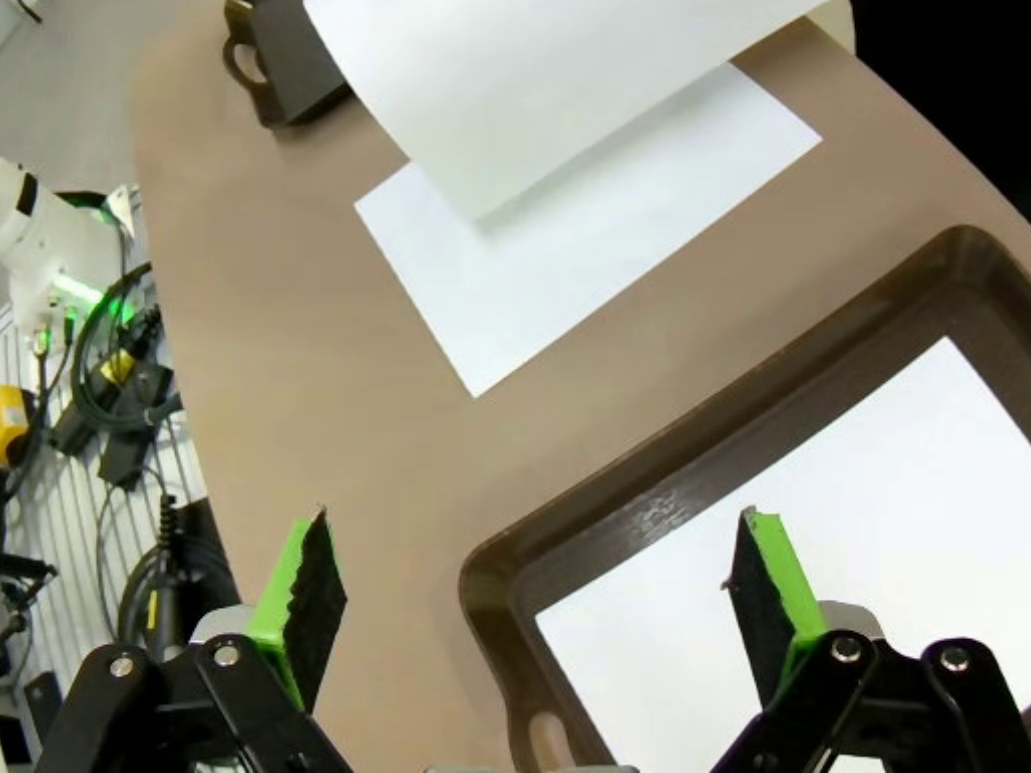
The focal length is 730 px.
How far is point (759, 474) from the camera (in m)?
0.395
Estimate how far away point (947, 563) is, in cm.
34.0
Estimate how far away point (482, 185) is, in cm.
45.2
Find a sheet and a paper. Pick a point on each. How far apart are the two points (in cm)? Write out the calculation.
Sheet: pixel (502, 282), depth: about 50.6 cm
Paper: pixel (498, 45), depth: about 39.6 cm
Difference in the image plane: about 13.1 cm
Depth difference = 50.6 - 39.6 = 11.0 cm
Total distance = sqrt(difference in the image plane^2 + depth difference^2) = sqrt(13.1^2 + 11.0^2) = 17.1 cm
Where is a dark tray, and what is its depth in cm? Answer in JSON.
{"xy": [961, 290], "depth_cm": 39.6}
